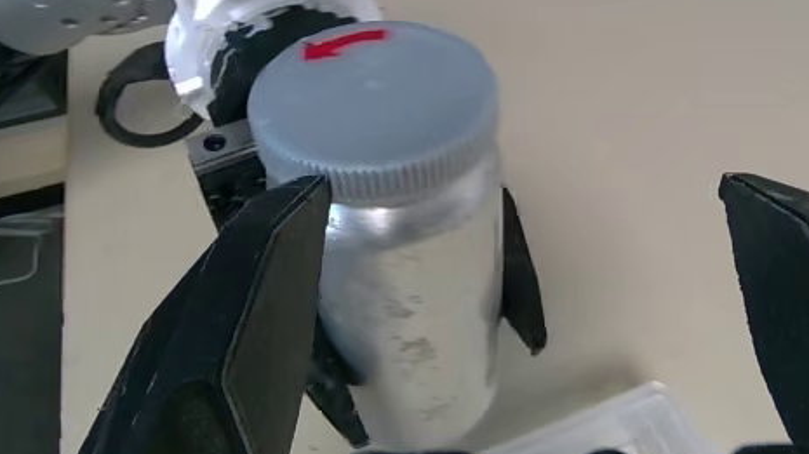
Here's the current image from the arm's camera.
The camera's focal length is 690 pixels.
For the round grey cap at pixel (381,106) to reach the location of the small red arrow at pixel (317,51), what distances along the camera's left/right, up/down and forward/back are needed? Answer: 1.6 centimetres left, 1.3 centimetres up, 1.3 centimetres forward.
Can you confirm whether the round grey cap at pixel (381,106) is narrower than 9 centimetres? Answer: Yes.
